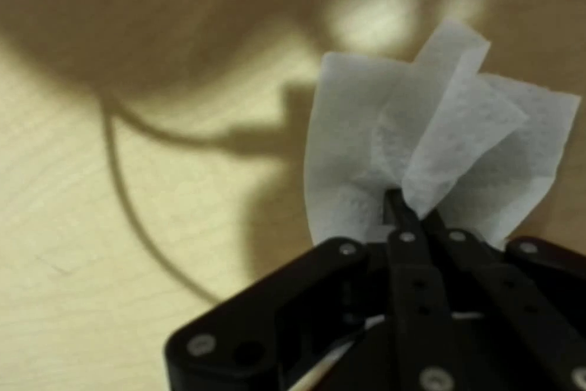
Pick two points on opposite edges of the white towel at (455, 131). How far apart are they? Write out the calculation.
Physical size ≈ 9.4 cm
Edges: (308, 129), (569, 134)
Size in pixels = √((569 - 308)² + (134 - 129)²) = 261 px
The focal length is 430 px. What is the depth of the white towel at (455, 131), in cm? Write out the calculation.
Depth = focal length · physical size / size in pixels = 430 · 9.4 / 261 = 15.5 cm
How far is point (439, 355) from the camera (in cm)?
7.3
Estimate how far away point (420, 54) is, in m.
0.154
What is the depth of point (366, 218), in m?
0.176
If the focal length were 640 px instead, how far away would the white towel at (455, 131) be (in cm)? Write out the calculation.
Depth = focal length · physical size / size in pixels = 640 · 9.4 / 261 = 23.0 cm
